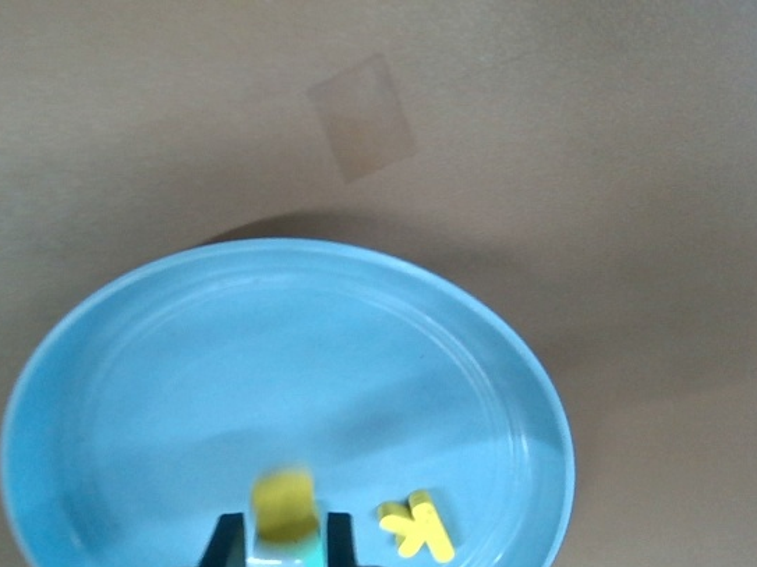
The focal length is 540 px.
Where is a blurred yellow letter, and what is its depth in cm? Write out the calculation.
Location: (285, 505)
Edges: (278, 471), (291, 549)
Span in the image = sqrt((291 - 278)**2 + (549 - 471)**2) = 79 px
True span ~ 2.0 cm
Depth = focal length * true span / span in the image = 540 * 2.0 / 79 = 13.7 cm
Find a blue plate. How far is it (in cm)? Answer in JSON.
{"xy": [218, 361], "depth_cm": 18.6}
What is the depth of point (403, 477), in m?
0.207
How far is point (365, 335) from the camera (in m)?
0.181
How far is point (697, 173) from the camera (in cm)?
16.5
